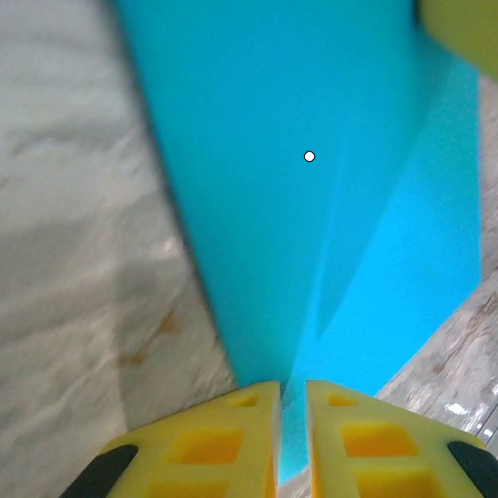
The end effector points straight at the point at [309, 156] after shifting 0.4cm right and 5.4cm up.
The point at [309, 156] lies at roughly 8.0cm from the camera.
